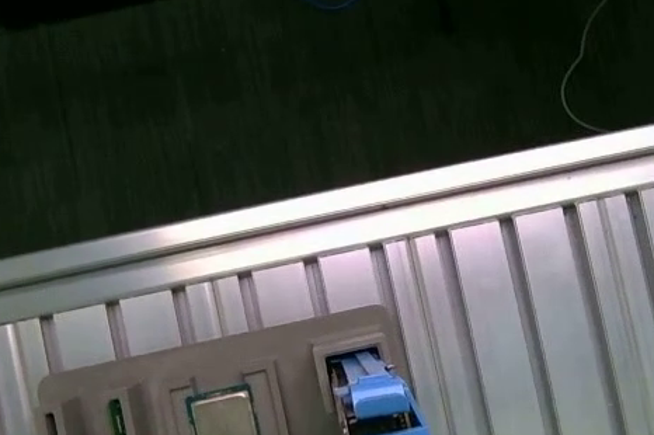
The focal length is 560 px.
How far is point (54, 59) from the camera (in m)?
1.14
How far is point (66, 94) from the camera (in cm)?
113.9
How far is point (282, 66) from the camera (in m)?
1.15
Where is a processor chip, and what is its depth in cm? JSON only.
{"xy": [221, 413], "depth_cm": 30.0}
